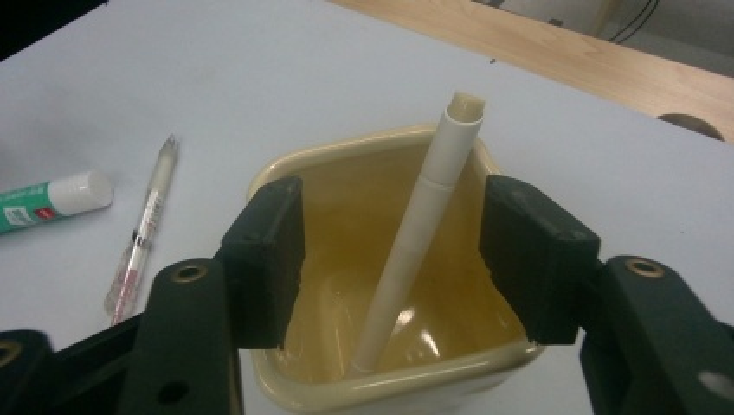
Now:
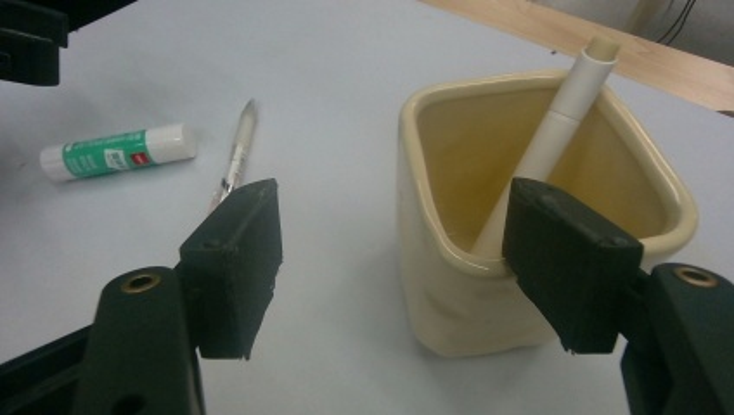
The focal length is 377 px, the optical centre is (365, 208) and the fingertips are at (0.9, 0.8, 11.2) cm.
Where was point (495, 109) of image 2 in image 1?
[371, 170]
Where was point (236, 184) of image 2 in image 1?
[151, 235]
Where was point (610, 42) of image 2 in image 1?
[471, 100]
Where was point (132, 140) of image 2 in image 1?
[34, 195]
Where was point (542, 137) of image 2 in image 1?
[416, 205]
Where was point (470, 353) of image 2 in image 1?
out of view
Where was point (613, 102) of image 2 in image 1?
[484, 160]
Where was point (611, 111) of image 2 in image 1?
[482, 170]
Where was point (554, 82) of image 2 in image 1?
[428, 139]
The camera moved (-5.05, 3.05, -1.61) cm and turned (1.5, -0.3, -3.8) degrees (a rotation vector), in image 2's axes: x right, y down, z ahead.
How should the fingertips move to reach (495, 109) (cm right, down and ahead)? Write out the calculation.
Same point in image 1: (371, 170)
Lens distortion: small
Corrected for the turn = (371, 170) rotated by (-1.5, 0.3, 3.8) degrees = (375, 180)
Parallax in x = 375 - 495 = -120 px
Pixels from centre = 375 - 365 = 10 px
Depth = (focal length * move right - pixels from centre * move ahead) / parallax = (377 * (-5.05) - 10 * (-1.61)) / (-120) = (-1903.85 - (-16.1)) / (-120) = -1887.75 / (-120) = 15.7 cm
Right of the camera = (x - centre x) * depth / focal length = (495 - 365) * 15.7 / 377 = 5.4 cm
Down from the camera = (y - centre y) * depth / focal length = (109 - 208) * 15.7 / 377 = -4.1 cm
From the fingertips = (right, down, depth) - fingertips = (5.4, -4.1, 15.7) - (0.9, 0.8, 11.2) = (4.5, -4.9, 4.5) cm
Between the fingers? no
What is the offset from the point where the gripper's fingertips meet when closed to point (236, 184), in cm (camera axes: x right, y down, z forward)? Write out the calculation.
Same point in image 1: (151, 235)
Lens distortion: small
Corrected for the turn = (151, 235) rotated by (-1.5, 0.3, 3.8) degrees = (152, 231)
Parallax in x = 152 - 236 = -84 px
Pixels from centre = 152 - 365 = -213 px
Depth = (focal length * move right - pixels from centre * move ahead) / parallax = (377 * (-5.05) - (-213) * (-1.61)) / (-84) = (-1903.85 - 342.93) / (-84) = -2246.78 / (-84) = 26.7 cm
Right of the camera = (x - centre x) * depth / focal length = (236 - 365) * 26.7 / 377 = -9.1 cm
Down from the camera = (y - centre y) * depth / focal length = (184 - 208) * 26.7 / 377 = -1.7 cm
From the fingertips = (right, down, depth) - fingertips = (-9.1, -1.7, 26.7) - (0.9, 0.8, 11.2) = (-10.0, -2.5, 15.5) cm
Between the fingers? no
